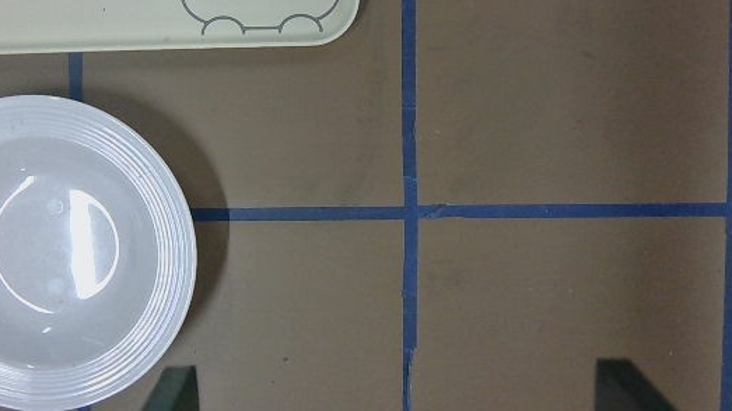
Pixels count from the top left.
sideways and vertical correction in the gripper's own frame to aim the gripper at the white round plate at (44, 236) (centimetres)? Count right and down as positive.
-23.5, 4.1

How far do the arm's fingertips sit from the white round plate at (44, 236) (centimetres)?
39.7

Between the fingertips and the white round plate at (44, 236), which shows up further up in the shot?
the white round plate at (44, 236)

